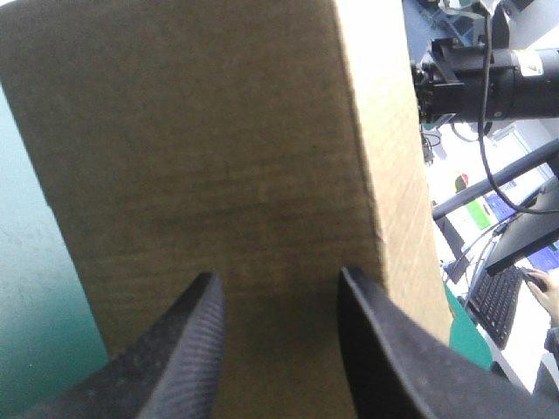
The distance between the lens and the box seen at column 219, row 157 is 12 centimetres.
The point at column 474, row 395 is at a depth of 6 centimetres.
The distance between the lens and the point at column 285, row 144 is 11 centimetres.
